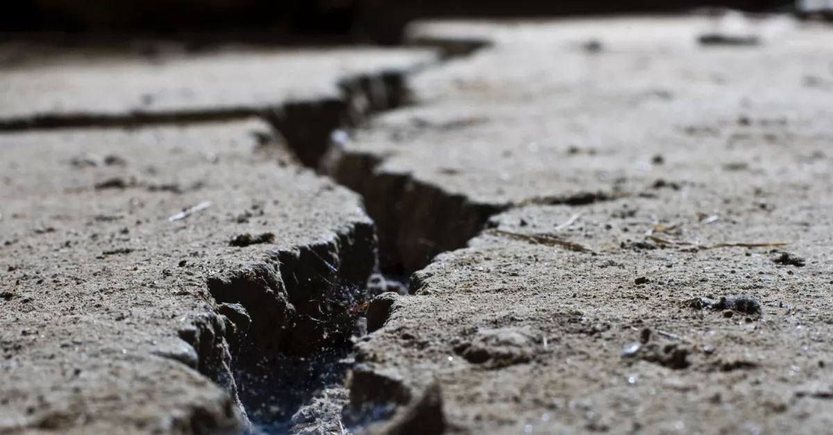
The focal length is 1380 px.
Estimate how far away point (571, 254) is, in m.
0.415
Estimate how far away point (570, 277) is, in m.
0.396
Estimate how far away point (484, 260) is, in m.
0.412
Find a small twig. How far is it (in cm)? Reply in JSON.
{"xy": [715, 245], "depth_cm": 42.1}
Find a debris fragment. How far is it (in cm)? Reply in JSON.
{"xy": [729, 304], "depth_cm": 36.6}
